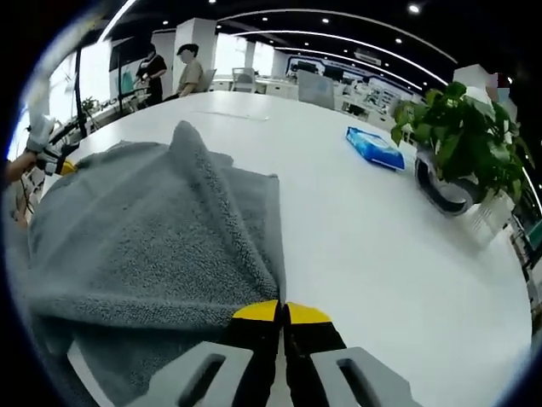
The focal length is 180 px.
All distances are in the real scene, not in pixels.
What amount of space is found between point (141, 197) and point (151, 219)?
0.041 m

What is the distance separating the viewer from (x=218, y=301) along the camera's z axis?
0.322 ft

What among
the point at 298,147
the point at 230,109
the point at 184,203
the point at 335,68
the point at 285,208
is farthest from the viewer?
the point at 335,68

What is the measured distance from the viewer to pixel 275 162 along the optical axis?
267 mm

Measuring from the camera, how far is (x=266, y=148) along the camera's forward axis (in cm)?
30.5

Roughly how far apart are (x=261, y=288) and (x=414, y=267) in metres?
0.172

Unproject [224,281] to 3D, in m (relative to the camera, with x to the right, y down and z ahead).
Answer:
(-0.032, 0.052, 0.109)

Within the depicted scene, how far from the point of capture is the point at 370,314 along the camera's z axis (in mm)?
106

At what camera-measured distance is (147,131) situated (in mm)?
356

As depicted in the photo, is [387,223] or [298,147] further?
[298,147]

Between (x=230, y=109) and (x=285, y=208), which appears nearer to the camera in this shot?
(x=285, y=208)

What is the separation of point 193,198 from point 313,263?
122 mm

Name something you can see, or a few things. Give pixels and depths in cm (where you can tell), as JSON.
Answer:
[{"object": "blue packet", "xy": [374, 147], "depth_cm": 33.5}, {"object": "towel", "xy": [144, 229], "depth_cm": 12.4}, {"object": "potted green plant", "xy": [455, 144]}]

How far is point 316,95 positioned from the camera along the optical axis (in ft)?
4.635

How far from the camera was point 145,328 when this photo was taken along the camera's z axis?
7.3 cm

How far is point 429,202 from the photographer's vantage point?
0.878 feet

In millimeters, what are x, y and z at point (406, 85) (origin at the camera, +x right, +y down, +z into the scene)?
(3943, -3620, 3274)

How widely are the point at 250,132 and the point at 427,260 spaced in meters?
0.391
